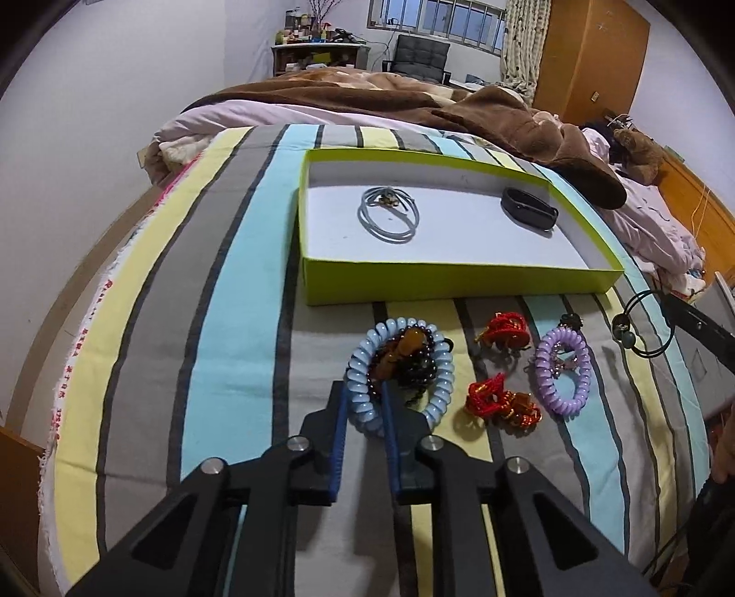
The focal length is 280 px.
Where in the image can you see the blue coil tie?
(399,374)

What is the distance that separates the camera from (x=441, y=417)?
125 millimetres

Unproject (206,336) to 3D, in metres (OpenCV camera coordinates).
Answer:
(-0.083, 0.011, 0.135)

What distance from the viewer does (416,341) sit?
0.395 ft

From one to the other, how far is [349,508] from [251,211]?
0.693 feet

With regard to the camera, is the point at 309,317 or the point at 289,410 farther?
the point at 309,317

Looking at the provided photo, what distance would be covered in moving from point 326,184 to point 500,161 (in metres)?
0.29

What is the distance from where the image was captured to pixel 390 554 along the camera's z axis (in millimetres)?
86

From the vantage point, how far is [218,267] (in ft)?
0.54

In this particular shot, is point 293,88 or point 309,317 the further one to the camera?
point 293,88

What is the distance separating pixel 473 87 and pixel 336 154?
2394mm

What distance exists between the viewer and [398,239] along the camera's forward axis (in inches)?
7.62

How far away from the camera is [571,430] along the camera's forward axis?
0.12 m

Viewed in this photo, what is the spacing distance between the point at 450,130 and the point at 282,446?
684 millimetres

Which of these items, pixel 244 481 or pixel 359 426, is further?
pixel 359 426

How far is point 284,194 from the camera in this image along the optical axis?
220mm

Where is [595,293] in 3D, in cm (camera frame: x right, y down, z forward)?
(21.6, -2.1, 19.7)

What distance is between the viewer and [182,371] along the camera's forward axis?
0.12m
